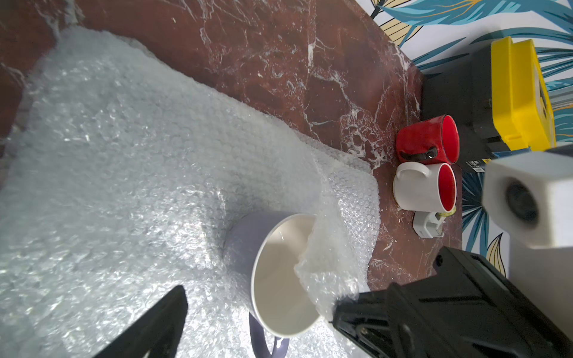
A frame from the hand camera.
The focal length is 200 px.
<question>If the hand sits mid-frame, which side of it, left or right, has more room to spare because of the red mug at x=428, y=140?</question>
<answer>left</answer>
<question>In the camera image, which side of the red mug at x=428, y=140, left or right, is the one farther from the gripper?</question>
<answer>right</answer>
